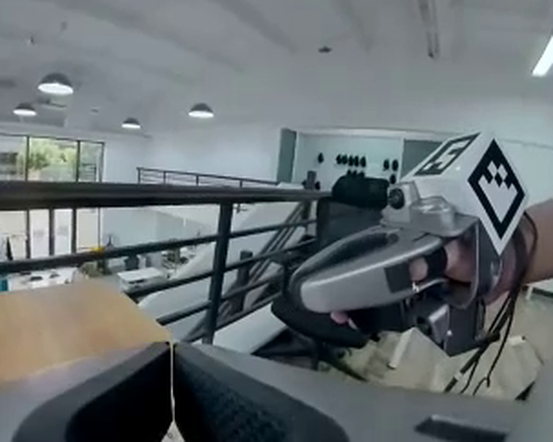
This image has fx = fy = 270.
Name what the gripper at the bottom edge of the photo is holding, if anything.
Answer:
Nothing that can be seen
Tell me the distance from the camera to the black railing @ (135, 193). Answer in centimetres. Reply in plain English.
Answer:
From where the picture was taken, the black railing @ (135, 193) is about 80 cm away.
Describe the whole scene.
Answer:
This is a bright indoor space with white walls, dome-shaped hanging lights and dark metal railings, seen from an upper level looking towards large windows. On the right, a person's hand holds a grey and black device with a white block bearing black-and-white square markers. A wooden surface is on the left, and more furniture is visible on the floor below.
Using depth, how far is the black railing @ (135, 193) from the surface at (368, 111)? Answer in centimetres. Reply in plain English.
Answer:
The black railing @ (135, 193) and the surface at (368, 111) are 596 cm apart.
Depth check: is the surface at (142, 171) in front of the surface at (199, 4) from the camera's point of view? (yes/no)
Answer:
no
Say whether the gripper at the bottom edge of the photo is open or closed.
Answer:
Closed, or very nearly so
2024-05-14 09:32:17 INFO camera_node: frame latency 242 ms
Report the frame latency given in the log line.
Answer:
242 ms
